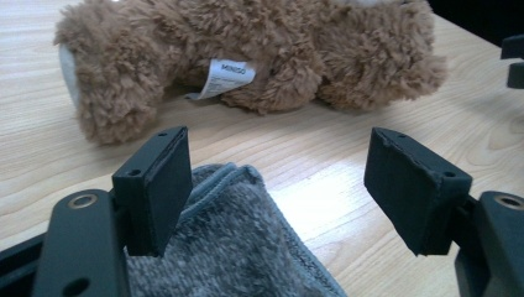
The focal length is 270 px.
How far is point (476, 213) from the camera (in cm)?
6.6
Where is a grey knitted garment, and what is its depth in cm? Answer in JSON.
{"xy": [237, 255], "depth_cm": 14.6}
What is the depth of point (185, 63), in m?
0.20
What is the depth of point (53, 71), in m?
0.25
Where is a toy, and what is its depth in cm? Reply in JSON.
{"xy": [341, 52], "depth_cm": 21.9}
